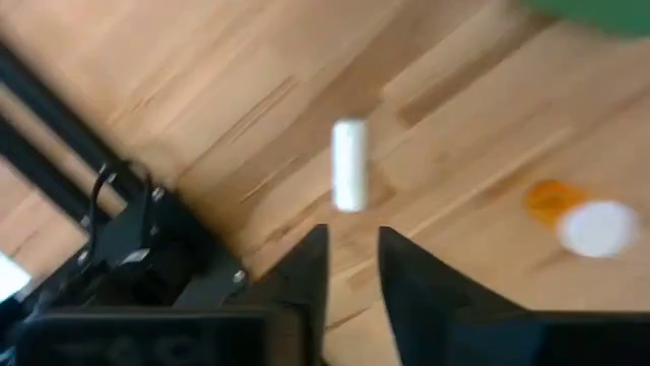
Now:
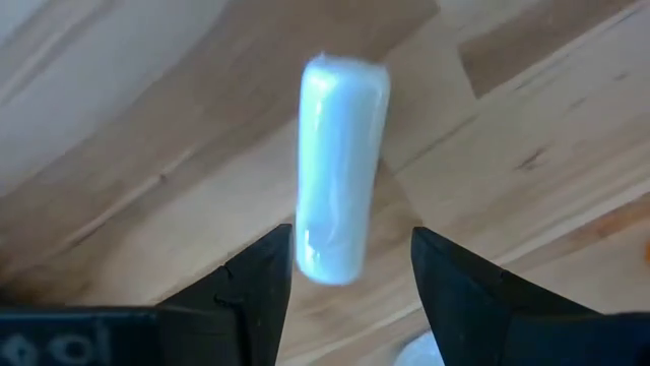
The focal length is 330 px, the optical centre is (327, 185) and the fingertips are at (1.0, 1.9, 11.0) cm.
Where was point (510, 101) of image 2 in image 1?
[422, 130]
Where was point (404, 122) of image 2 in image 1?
[377, 143]
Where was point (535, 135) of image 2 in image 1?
[438, 145]
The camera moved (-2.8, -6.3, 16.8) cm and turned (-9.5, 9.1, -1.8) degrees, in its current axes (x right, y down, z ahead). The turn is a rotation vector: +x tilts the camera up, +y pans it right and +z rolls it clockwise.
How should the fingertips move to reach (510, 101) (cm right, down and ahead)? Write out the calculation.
In image 1: (422, 130)
Lens distortion: small
Without the rotation = (422, 130) rotated by (9.5, -9.1, 1.8) degrees = (372, 77)
Shift in x = 372 - 510 = -138 px
Pixels from centre = 372 - 327 = 45 px
Depth = (focal length × move right - pixels from centre × move ahead) / shift = (330 × (-2.8) - 45 × 16.8) / (-138) = (-924 - 756) / (-138) = -1680 / (-138) = 12.2 cm
Right of the camera = (x - centre x) × depth / focal length = (510 - 327) × 12.2 / 330 = 6.8 cm
Down from the camera = (y - centre y) × depth / focal length = (101 - 185) × 12.2 / 330 = -3.1 cm
Offset = (right, down, depth) - fingertips = (6.8, -3.1, 12.2) - (1.0, 1.9, 11.0) = (5.8, -5.0, 1.2) cm
Would the fingertips close on that exact spot? no
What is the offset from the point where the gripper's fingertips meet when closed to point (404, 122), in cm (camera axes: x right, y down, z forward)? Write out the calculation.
In image 1: (377, 143)
Lens distortion: small
Without the rotation = (377, 143) rotated by (9.5, -9.1, 1.8) degrees = (327, 87)
Shift in x = 327 - 404 = -77 px
Pixels from centre = 327 - 327 = 0 px
Depth = (focal length × move right - pixels from centre × move ahead) / shift = (330 × (-2.8) - 0 × 16.8) / (-77) = (-924 - 0) / (-77) = -924 / (-77) = 12.0 cm
Right of the camera = (x - centre x) × depth / focal length = (404 - 327) × 12.0 / 330 = 2.8 cm
Down from the camera = (y - centre y) × depth / focal length = (122 - 185) × 12.0 / 330 = -2.3 cm
Offset = (right, down, depth) - fingertips = (2.8, -2.3, 12.0) - (1.0, 1.9, 11.0) = (1.8, -4.2, 1.0) cm
Would the fingertips close on that exact spot? no
